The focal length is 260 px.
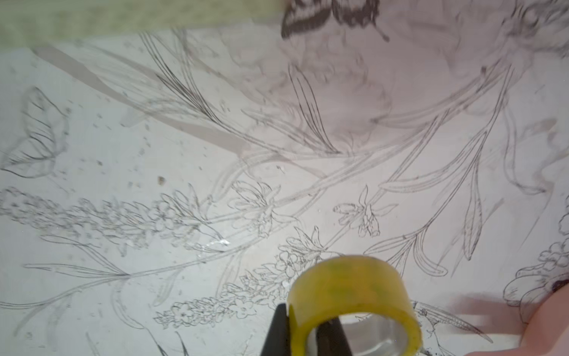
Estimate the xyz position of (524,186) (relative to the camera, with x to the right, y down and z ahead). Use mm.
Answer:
(175, 6, 171)

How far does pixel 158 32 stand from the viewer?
164mm

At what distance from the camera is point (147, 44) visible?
16.7 centimetres

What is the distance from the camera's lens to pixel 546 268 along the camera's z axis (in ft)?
0.615

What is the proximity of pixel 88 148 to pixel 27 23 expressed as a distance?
74 mm

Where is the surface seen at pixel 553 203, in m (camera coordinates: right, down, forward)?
(0.201, 0.018, 0.172)

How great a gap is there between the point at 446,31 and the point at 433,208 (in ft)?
0.365

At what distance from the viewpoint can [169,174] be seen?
7.50 inches

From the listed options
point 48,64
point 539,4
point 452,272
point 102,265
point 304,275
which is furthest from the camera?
point 102,265

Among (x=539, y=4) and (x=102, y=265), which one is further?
(x=102, y=265)

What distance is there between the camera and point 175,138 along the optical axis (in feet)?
0.599

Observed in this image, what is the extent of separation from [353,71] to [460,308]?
20.2 centimetres

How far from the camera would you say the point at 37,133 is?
0.190 metres

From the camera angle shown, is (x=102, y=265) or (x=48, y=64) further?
(x=102, y=265)

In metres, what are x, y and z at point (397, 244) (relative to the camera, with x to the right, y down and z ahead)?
(0.089, 0.048, 0.193)

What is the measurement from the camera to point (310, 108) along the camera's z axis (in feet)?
0.553

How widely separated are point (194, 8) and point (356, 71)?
10.4 cm

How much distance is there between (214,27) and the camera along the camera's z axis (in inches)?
6.29

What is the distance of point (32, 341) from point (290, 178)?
0.270 m

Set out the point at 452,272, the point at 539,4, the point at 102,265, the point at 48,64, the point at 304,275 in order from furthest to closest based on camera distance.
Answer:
the point at 102,265 > the point at 452,272 > the point at 48,64 > the point at 539,4 > the point at 304,275

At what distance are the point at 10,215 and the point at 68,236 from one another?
42mm

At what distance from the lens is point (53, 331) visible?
24.5 cm

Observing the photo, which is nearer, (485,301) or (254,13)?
(254,13)
